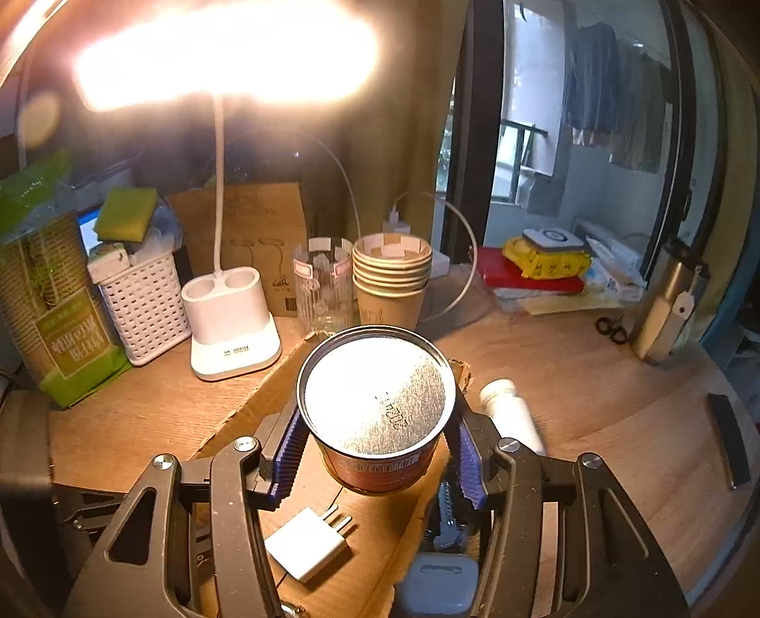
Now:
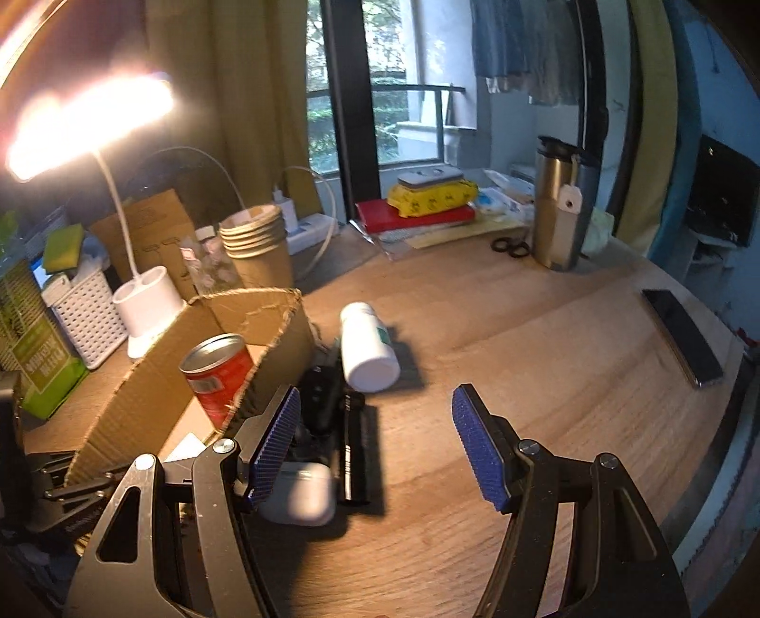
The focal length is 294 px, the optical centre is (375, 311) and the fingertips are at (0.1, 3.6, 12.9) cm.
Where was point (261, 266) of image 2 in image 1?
[393, 309]
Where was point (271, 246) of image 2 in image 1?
[414, 291]
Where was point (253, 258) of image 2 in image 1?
[388, 299]
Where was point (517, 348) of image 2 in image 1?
[619, 443]
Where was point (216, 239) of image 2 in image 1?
[342, 261]
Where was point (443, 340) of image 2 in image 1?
[564, 426]
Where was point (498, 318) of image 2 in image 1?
[605, 410]
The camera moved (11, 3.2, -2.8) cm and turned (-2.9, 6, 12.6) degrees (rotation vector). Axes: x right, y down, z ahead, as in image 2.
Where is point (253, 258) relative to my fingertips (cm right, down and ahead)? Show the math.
In image 1: (388, 299)
Lens distortion: too large to triangulate
Depth by eye ≈ 28.5 cm
Right of the camera ≈ -12.8 cm
Down from the camera ≈ -5.5 cm
Offset = (right, down, depth) − fingertips = (-12.8, -5.5, 28.5) − (0.1, 3.6, 12.9) = (-12.9, -9.1, 15.6) cm
Between the fingers? no
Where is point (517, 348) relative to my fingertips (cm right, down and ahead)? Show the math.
In image 1: (619, 443)
Lens distortion: too large to triangulate
Depth by eye ≈ 25.2 cm
Right of the camera ≈ 13.4 cm
Down from the camera ≈ 3.5 cm
Offset = (right, down, depth) − fingertips = (13.4, 3.5, 25.2) − (0.1, 3.6, 12.9) = (13.3, -0.1, 12.3) cm
Between the fingers? no
